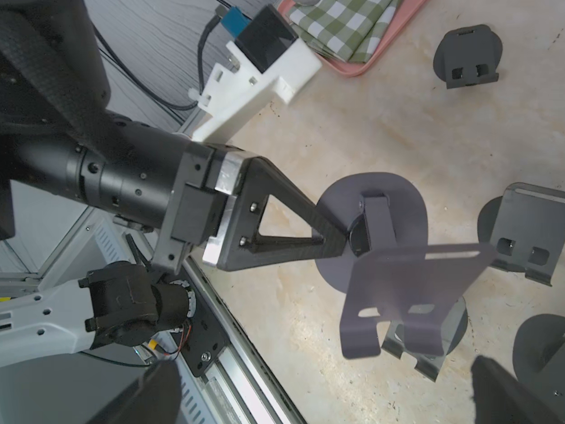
**Question:** Let's figure out how wide the stand at 526,219 is. Measure in cm. Reply in plain English.
**Answer:** Close to 9.1 centimeters.

**Question:** Range to the stand at 526,219? Measure in cm. Reply in plain English.
**Answer:** Roughly 28.8 centimeters from the viewpoint.

